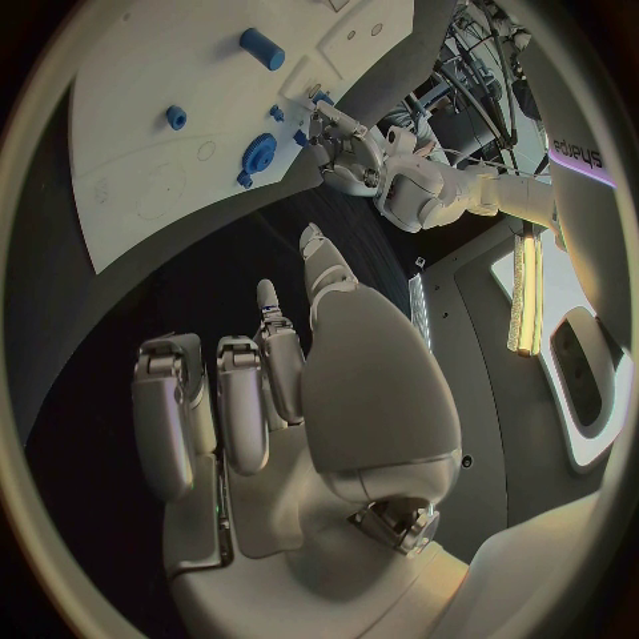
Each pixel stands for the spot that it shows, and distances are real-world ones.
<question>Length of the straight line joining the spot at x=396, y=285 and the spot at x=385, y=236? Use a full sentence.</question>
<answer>The segment joining the spot at x=396, y=285 and the spot at x=385, y=236 has a length of 0.747 m.</answer>
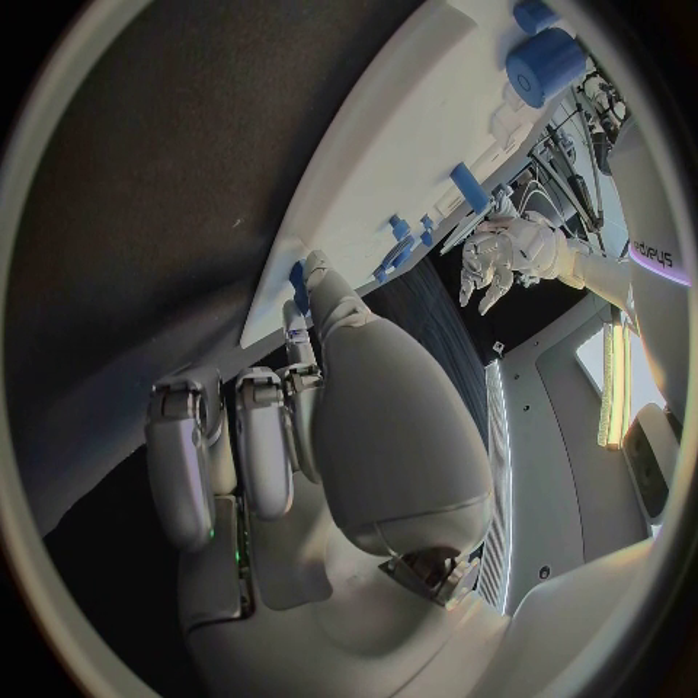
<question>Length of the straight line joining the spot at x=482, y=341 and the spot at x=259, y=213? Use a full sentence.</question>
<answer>The segment joining the spot at x=482, y=341 and the spot at x=259, y=213 has a length of 3.057 m.</answer>
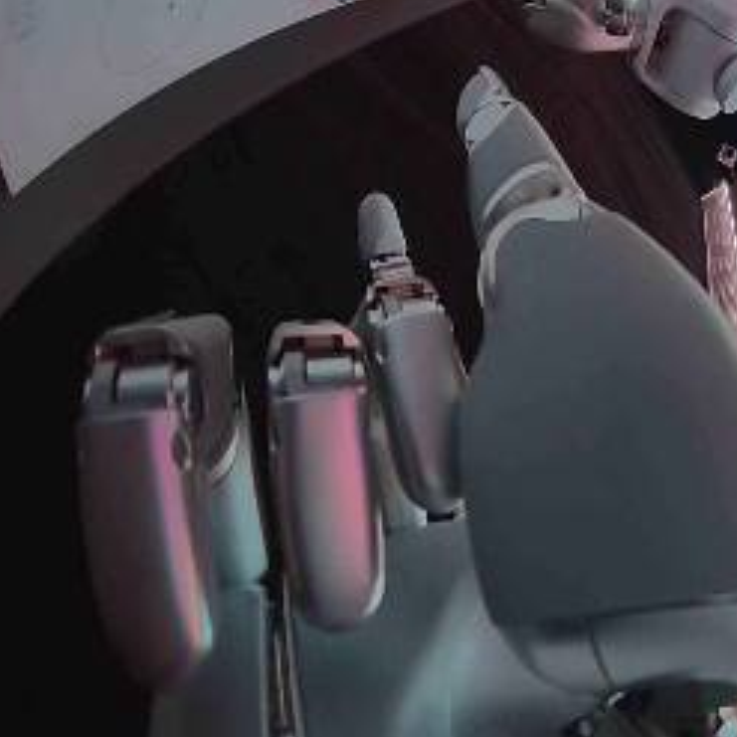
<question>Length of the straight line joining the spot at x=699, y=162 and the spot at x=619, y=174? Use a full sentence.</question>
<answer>The segment joining the spot at x=699, y=162 and the spot at x=619, y=174 has a length of 1.177 m.</answer>
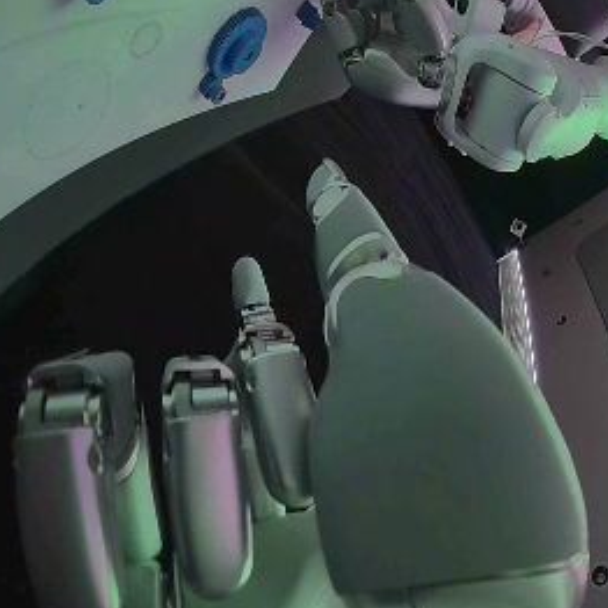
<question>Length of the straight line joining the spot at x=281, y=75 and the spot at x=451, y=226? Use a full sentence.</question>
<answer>The segment joining the spot at x=281, y=75 and the spot at x=451, y=226 has a length of 1.943 m.</answer>
